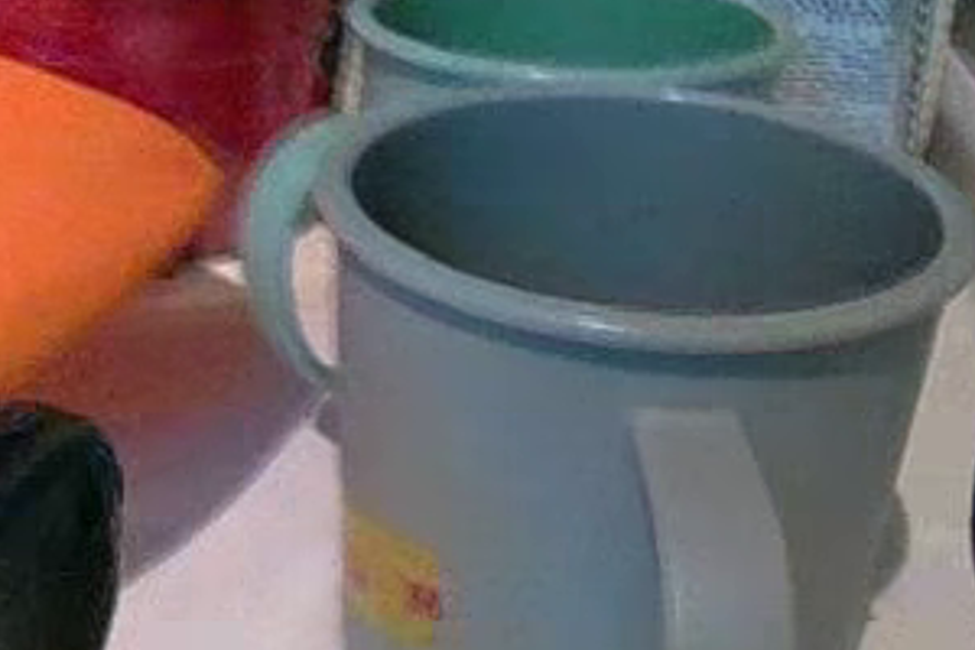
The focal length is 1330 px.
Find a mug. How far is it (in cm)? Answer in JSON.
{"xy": [635, 320], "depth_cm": 13.4}
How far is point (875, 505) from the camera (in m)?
0.158
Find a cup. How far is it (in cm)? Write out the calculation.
Pixel: (570, 27)
Edges: (356, 39), (785, 28)
Apparent size = sqrt((785 - 356)^2 + (39 - 28)^2) = 429 px
True size: about 8.0 cm
Distance = focal length * true size / apparent size = 1330 * 8.0 / 429 = 24.8 cm
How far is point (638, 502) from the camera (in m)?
0.138
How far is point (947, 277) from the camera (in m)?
0.146
